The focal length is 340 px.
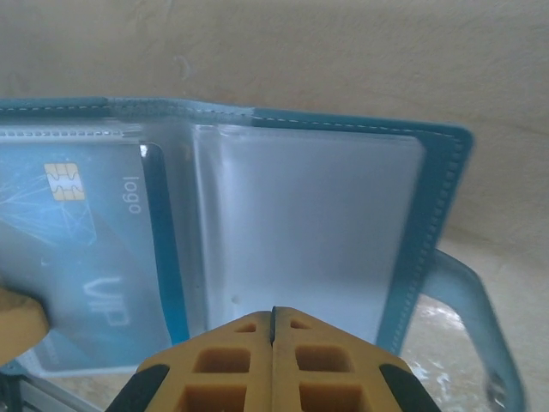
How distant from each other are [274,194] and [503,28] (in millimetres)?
106

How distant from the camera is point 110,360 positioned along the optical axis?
0.405 feet

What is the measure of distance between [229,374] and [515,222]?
12.8cm

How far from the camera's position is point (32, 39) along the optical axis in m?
0.23

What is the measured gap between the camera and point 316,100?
0.16 metres

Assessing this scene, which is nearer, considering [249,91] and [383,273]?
[383,273]

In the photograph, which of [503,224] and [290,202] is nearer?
[290,202]

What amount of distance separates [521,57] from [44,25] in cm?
27.1

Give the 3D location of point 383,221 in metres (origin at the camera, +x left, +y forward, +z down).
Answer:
(-0.034, 0.104, 0.006)

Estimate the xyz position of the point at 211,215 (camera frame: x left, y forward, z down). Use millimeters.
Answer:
(19, 104, 4)

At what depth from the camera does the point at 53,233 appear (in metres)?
0.10

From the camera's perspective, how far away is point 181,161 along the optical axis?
0.311ft

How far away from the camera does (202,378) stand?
6.0cm

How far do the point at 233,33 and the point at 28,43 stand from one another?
165 mm

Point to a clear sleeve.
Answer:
(301,224)

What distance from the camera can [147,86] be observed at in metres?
0.20

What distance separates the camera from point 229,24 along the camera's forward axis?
16.7cm
